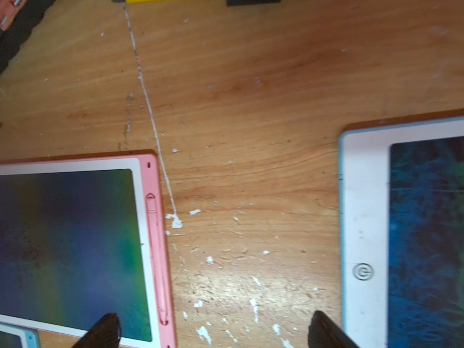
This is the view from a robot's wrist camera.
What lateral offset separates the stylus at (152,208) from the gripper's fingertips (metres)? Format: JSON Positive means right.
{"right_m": -0.061}
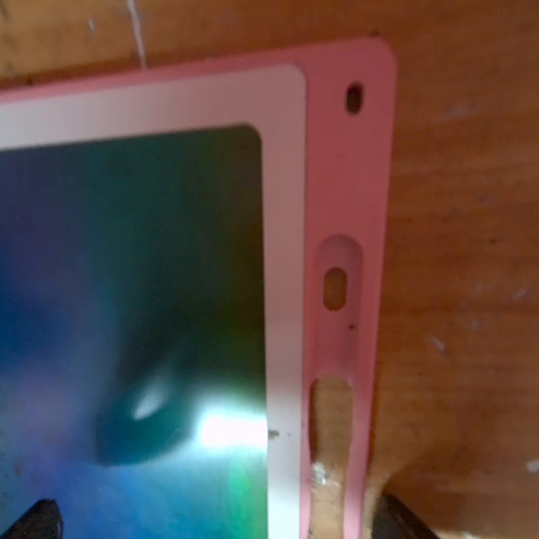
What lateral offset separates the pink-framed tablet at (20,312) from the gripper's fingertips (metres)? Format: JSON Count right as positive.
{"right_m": -0.057}
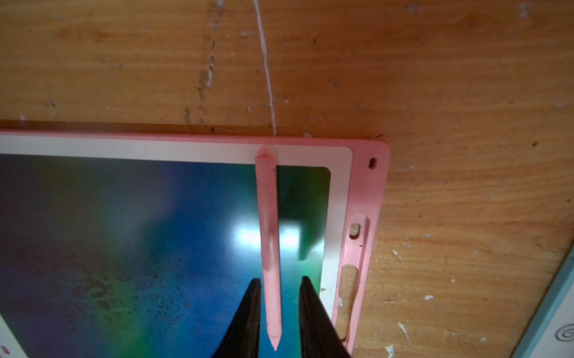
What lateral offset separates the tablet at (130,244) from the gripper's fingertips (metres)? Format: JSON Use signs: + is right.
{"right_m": -0.090}
